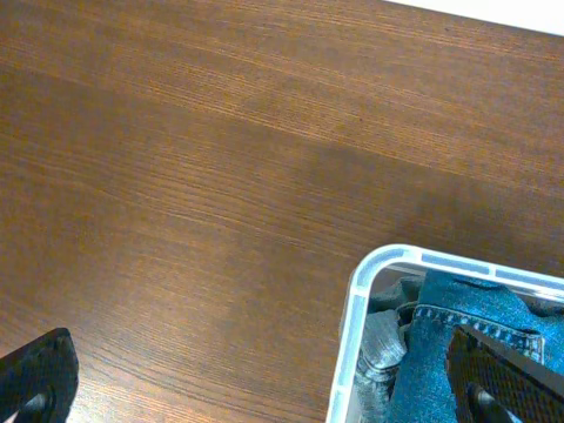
The distance from the camera to the spot at pixel <479, 326> comes out to 22.6 centimeters.
The image puts the spot at pixel <153, 222> at a depth of 36.9 centimeters.
The spot at pixel <494, 277> has a depth from the camera of 22.4 centimeters.
